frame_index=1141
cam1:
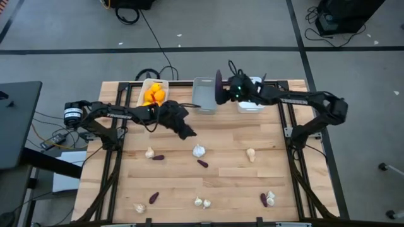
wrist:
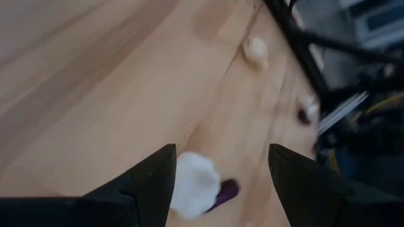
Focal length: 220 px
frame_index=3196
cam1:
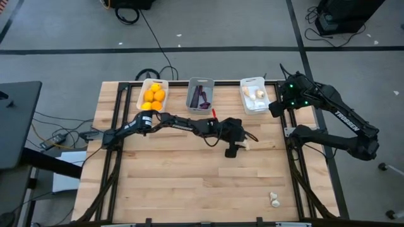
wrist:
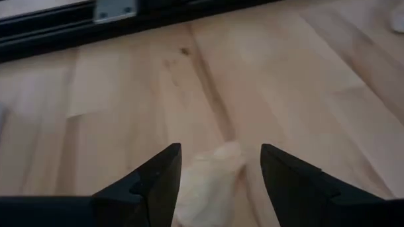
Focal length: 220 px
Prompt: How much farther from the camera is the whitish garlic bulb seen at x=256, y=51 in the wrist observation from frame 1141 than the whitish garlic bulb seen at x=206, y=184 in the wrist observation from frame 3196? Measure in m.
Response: 0.206 m

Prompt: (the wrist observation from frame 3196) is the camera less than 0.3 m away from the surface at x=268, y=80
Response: yes

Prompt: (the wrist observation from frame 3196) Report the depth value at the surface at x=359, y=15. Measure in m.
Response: 0.250 m

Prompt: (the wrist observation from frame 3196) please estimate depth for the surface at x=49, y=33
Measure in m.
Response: 0.261 m

